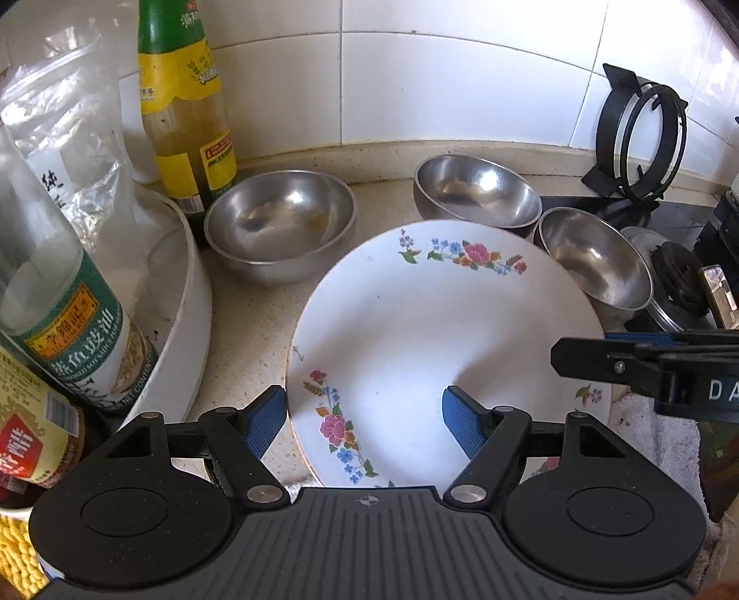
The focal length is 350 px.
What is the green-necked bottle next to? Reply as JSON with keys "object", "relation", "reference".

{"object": "green-necked bottle", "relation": "next to", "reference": "metal bowl"}

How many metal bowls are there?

There are three metal bowls.

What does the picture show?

A black gripper is in front of a white floral plate on a kitchen counter, with metal bowls and bottles around it.

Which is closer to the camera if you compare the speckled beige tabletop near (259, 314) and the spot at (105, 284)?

The spot at (105, 284)

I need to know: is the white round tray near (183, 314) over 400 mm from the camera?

No

